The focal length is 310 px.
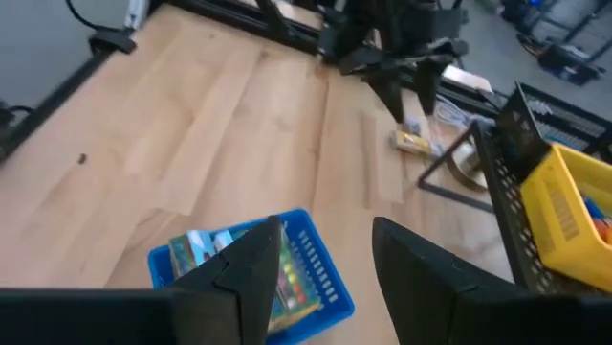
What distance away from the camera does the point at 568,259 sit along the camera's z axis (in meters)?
0.25

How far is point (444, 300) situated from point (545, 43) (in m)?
4.78

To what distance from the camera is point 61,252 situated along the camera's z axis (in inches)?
11.23

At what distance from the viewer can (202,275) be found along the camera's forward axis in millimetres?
63

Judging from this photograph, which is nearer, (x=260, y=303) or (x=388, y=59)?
(x=260, y=303)

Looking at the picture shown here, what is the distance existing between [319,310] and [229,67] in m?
0.41

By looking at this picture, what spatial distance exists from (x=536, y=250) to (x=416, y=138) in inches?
11.43

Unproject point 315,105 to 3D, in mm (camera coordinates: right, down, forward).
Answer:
(20, -116, 527)

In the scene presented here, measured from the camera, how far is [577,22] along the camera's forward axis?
11.494 feet

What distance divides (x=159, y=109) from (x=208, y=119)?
0.07 m

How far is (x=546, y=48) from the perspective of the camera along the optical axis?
349.2 centimetres

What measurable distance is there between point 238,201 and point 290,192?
69mm

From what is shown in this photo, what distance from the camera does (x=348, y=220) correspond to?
1.329ft

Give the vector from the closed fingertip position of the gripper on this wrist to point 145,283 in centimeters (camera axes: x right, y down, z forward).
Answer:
(-15.9, 8.4, 18.2)

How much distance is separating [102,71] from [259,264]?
0.48m

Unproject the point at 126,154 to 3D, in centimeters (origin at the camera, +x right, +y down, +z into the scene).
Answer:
(-20.9, -2.3, 36.6)

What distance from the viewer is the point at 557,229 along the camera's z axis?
0.855 feet

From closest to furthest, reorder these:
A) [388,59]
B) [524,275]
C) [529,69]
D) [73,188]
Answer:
[524,275] → [73,188] → [388,59] → [529,69]

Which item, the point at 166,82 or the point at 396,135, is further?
the point at 396,135

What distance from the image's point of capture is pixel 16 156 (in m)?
0.33

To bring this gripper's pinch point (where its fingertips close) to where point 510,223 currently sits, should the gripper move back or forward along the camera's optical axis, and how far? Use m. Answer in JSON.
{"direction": "forward", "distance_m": 0.179}

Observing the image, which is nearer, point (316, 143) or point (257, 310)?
point (257, 310)

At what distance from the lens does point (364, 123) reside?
21.30 inches

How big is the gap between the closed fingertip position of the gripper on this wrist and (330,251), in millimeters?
273

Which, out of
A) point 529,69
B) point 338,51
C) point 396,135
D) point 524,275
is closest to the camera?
point 524,275

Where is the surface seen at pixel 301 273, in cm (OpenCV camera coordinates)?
(-0.1, 7.7, 24.0)

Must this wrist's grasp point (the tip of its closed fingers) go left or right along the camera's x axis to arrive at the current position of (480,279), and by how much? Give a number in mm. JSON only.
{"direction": "right", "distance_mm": 26}
